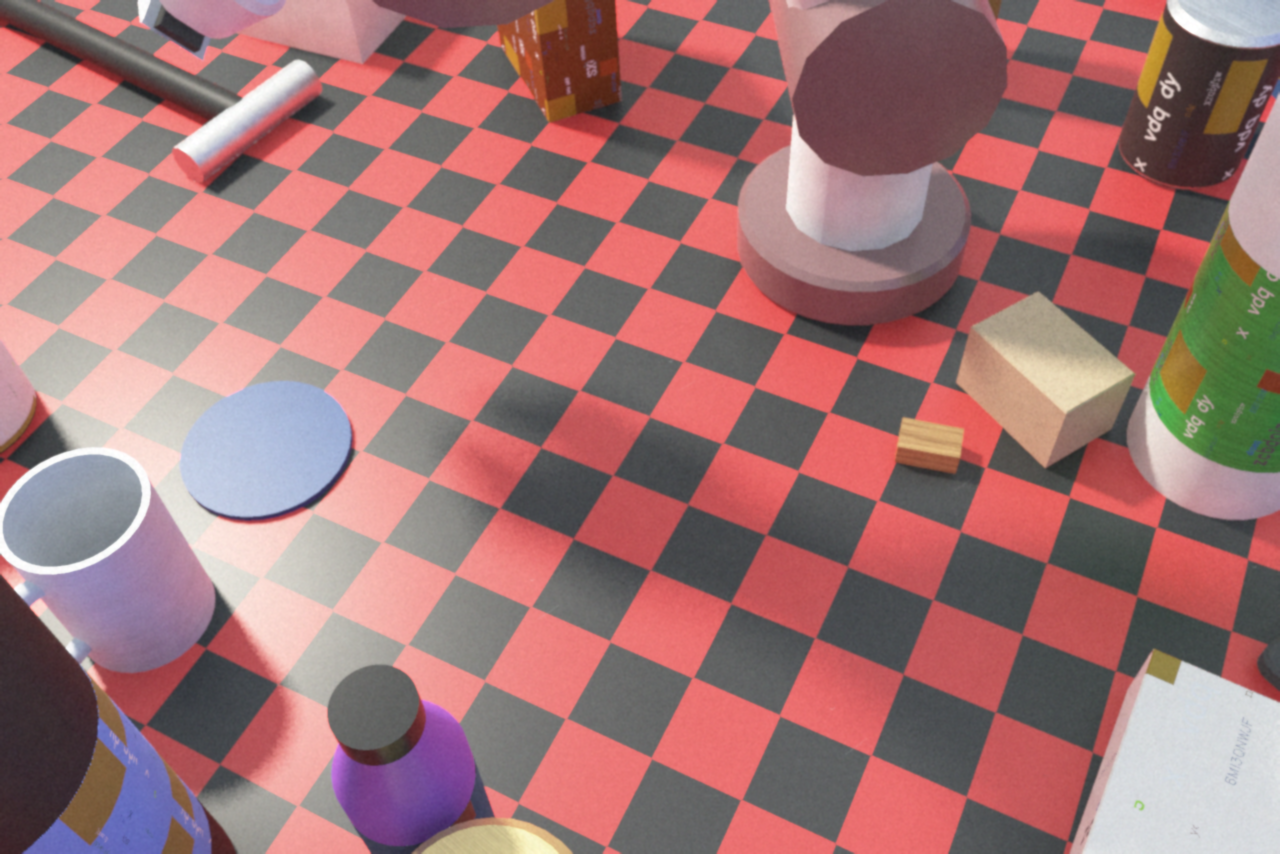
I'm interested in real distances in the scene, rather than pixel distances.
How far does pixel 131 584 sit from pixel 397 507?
142 mm

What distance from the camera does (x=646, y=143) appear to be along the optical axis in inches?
31.55

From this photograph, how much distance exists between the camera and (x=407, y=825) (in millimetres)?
414

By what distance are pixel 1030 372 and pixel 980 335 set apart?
0.109 feet

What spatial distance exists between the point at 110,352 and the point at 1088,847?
575 mm

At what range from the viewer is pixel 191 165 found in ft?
2.561

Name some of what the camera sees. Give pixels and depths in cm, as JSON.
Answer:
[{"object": "mug", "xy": [117, 588], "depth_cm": 52.3}, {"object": "coaster", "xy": [266, 450], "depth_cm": 64.9}]

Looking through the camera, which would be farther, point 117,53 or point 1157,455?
point 117,53

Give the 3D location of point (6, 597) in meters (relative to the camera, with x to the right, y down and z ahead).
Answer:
(-0.181, 0.049, 0.345)

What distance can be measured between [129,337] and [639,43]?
0.408m

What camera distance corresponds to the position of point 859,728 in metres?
0.544

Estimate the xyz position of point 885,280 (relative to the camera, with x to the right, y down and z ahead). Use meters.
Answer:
(0.136, -0.081, 0.668)

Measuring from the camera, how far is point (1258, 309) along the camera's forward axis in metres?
0.509

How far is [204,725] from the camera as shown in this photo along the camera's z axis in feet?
1.825

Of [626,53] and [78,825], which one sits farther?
[626,53]

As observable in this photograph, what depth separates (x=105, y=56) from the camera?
0.849 m

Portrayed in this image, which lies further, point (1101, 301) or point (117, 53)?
point (117, 53)

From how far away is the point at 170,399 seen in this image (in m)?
0.679
